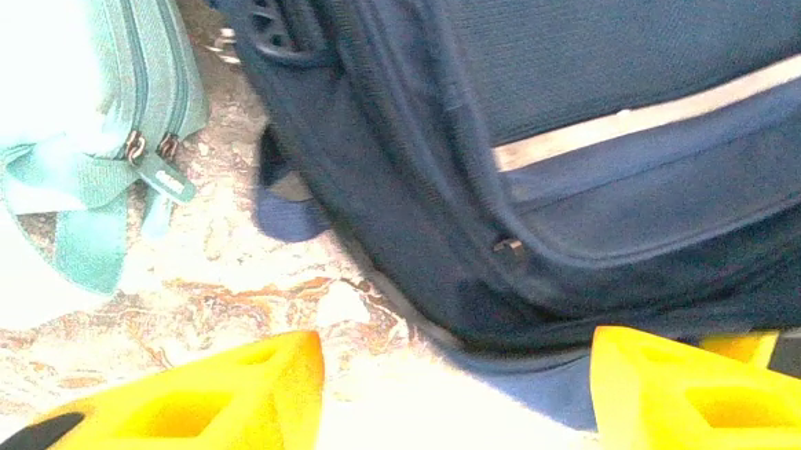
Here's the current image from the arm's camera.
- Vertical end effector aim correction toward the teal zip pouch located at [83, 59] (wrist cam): up
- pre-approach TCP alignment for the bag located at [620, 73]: right 0.069 metres, then up 0.005 metres
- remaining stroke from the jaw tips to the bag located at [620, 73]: 0.151 metres
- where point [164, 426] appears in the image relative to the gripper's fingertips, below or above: below
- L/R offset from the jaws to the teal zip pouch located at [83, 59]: left 0.111 metres
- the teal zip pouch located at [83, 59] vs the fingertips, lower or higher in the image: higher
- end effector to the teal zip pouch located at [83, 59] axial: 0.086 metres
